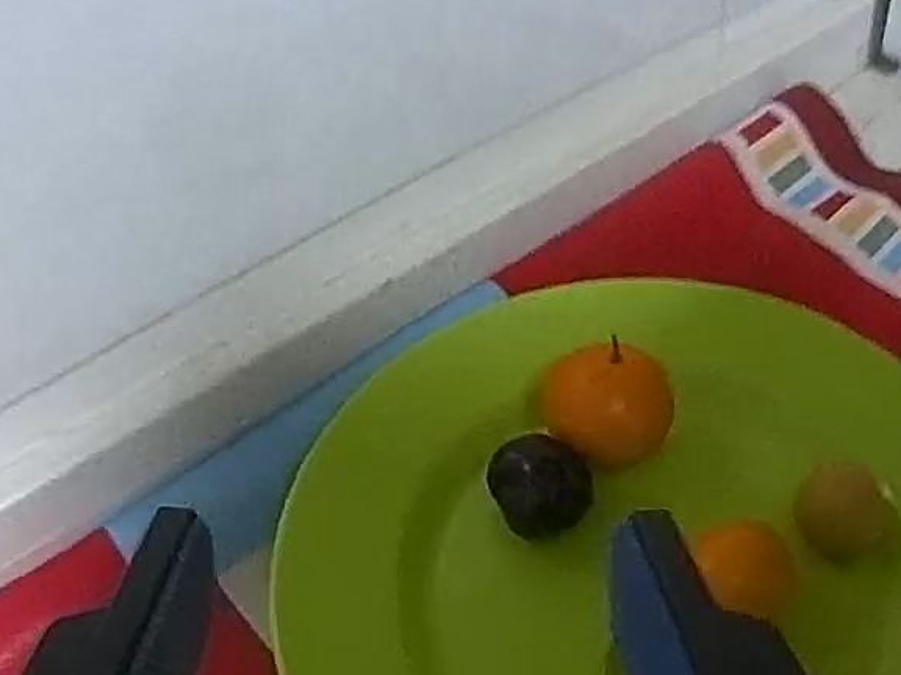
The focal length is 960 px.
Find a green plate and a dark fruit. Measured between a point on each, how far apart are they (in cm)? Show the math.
Green plate: pixel (435, 647), depth ≈ 25.0 cm
Dark fruit: pixel (540, 478), depth ≈ 26.6 cm
Difference in the image plane ≈ 5.4 cm
Depth difference = 26.6 − 25.0 = 1.6 cm
Distance = √(difference in the image plane² + depth difference²) = √(5.4² + 1.6²) = 5.6 cm
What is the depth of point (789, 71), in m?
0.414
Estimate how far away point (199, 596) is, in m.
0.115
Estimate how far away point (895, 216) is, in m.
0.372
